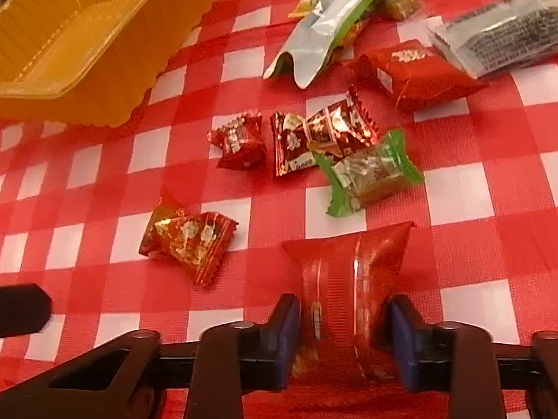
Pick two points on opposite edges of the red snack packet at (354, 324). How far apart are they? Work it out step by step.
True size ≈ 4.5 cm
Edge pixels: (348, 235), (359, 383)
Size in pixels = √((359 − 348)² + (383 − 235)²) = 148 px
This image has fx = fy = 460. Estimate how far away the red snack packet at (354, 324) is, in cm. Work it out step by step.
Distance = focal length × true size / size in pixels = 460 × 4.5 / 148 = 14.0 cm
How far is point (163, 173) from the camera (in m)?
0.24
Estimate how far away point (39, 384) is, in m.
0.06
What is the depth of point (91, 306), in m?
0.20
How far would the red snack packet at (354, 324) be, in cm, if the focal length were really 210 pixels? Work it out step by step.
Distance = focal length × true size / size in pixels = 210 × 4.5 / 148 = 6.4 cm
